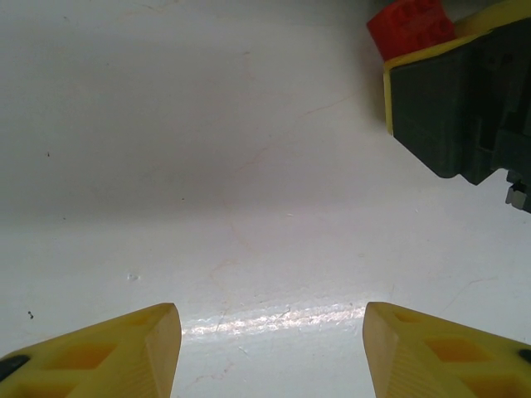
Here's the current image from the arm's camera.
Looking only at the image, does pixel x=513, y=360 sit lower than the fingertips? yes
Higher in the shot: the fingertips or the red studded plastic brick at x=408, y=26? the red studded plastic brick at x=408, y=26
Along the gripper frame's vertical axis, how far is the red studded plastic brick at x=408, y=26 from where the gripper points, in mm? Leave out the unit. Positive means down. -80
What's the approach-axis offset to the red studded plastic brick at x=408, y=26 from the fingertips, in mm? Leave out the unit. 118
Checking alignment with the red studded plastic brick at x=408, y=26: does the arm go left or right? right
